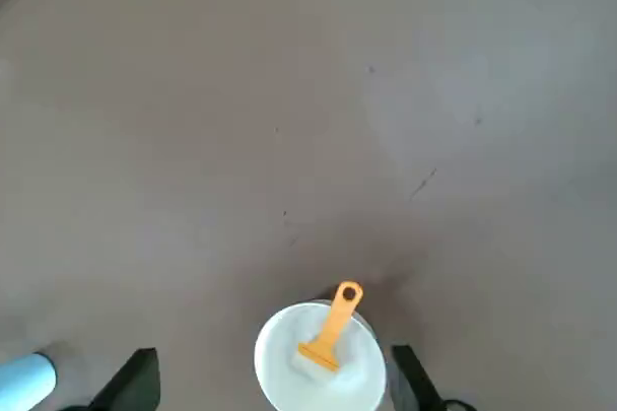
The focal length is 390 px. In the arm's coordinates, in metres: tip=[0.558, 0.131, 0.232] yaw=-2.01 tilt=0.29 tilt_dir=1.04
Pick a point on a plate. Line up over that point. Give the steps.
Plate: at (351, 384)
Where the gripper would land: (360, 247)
Offset right in the picture ≈ -0.004 m
Offset up in the picture ≈ -0.127 m
Picture right, in the arm's axes = (cos(yaw), sin(yaw)) = (cos(-2.01), sin(-2.01)) = (-0.425, -0.905)
Picture up, in the arm's axes = (-sin(yaw), cos(yaw)) = (0.905, -0.425)
Move = offset right * picture right + offset up * picture up = -0.004 * (-0.425, -0.905) + (-0.127) * (0.905, -0.425) = (-0.113, 0.058) m
Target = tip + move = (0.558, 0.131) + (-0.113, 0.058) = (0.445, 0.189) m
Length of the move = sqrt((-0.113)^2 + 0.058^2) = 0.127 m
Lined up already (within 0.02 m)? 0.127 >= 0.02, so no
